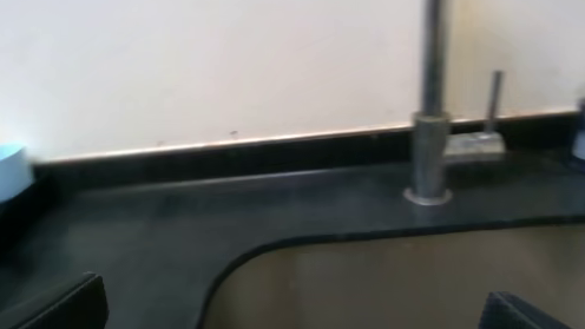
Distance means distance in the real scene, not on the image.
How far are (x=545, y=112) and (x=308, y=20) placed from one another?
33.8 cm

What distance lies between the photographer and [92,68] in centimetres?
48.3

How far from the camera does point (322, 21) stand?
464mm

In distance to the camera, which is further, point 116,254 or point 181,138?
point 181,138

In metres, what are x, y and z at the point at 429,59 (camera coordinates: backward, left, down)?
(-0.370, -0.132, -0.101)

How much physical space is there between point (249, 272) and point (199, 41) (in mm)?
283

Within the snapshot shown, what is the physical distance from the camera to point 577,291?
0.388 meters

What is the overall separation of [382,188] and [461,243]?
10.9 cm

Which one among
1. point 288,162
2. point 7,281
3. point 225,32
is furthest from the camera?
point 288,162

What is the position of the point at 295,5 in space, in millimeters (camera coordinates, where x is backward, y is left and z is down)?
(-457, -3, -188)

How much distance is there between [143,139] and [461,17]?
0.436m

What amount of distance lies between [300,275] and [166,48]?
1.027 ft

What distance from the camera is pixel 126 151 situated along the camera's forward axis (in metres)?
0.523

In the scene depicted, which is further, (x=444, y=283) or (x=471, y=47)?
(x=471, y=47)

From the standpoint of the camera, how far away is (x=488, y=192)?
0.424 metres

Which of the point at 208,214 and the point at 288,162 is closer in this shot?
the point at 208,214

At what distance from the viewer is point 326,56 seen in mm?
479

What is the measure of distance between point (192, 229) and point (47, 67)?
0.283m

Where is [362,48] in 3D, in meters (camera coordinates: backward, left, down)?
(-0.476, -0.086, -0.142)

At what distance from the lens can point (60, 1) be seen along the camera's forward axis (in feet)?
1.476

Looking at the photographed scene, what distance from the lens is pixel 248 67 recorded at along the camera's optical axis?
48.4 centimetres

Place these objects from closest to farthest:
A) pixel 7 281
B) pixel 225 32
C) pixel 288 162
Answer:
pixel 7 281, pixel 225 32, pixel 288 162

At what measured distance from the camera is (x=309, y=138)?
50.4 centimetres
